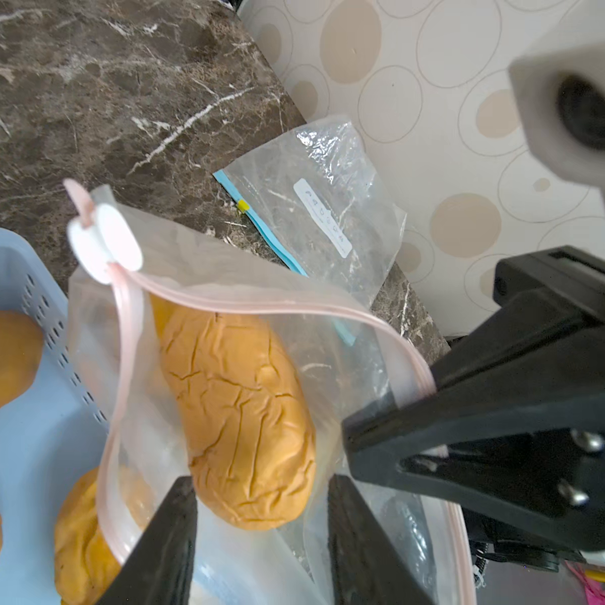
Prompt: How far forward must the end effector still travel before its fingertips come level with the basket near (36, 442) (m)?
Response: About 0.10 metres, forward only.

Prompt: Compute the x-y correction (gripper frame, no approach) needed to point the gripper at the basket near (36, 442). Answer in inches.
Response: It's 6 inches left and 4 inches down.

